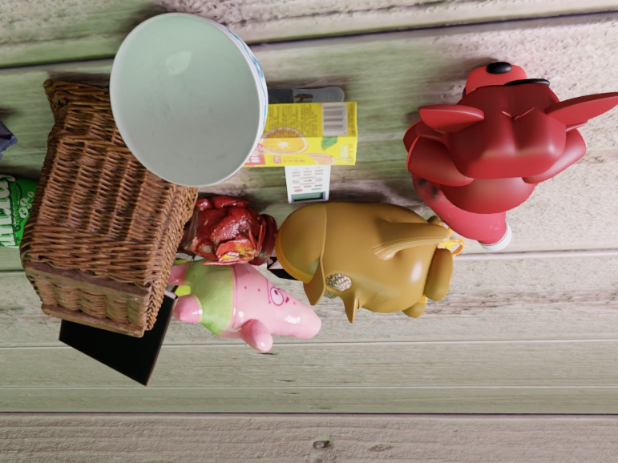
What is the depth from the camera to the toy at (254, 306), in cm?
100.3
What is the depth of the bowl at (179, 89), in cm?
63.5
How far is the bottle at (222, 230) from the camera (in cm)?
94.3
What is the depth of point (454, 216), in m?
0.832
